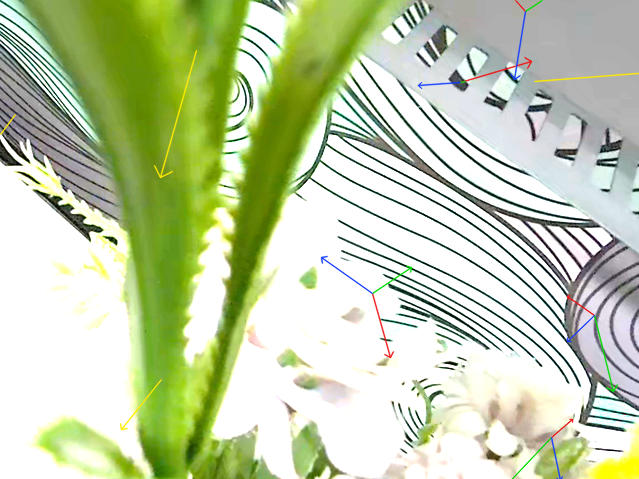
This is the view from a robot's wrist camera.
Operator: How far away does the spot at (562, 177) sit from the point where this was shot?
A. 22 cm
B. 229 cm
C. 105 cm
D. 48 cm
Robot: A
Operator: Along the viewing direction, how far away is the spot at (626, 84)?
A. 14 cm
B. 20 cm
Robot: B
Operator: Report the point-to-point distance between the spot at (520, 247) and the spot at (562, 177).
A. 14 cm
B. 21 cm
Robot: B
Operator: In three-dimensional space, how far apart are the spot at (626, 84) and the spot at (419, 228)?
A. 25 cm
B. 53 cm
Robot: A
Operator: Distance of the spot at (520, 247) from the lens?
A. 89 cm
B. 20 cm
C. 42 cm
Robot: C
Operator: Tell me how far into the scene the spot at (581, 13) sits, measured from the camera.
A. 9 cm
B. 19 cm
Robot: B
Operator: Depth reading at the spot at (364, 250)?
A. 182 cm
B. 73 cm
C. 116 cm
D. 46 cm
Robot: D
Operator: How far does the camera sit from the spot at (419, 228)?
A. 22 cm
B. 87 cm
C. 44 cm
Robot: C
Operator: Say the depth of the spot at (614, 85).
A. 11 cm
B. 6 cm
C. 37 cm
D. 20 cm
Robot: D
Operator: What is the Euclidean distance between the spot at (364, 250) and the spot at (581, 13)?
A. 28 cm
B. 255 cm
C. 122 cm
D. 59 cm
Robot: A
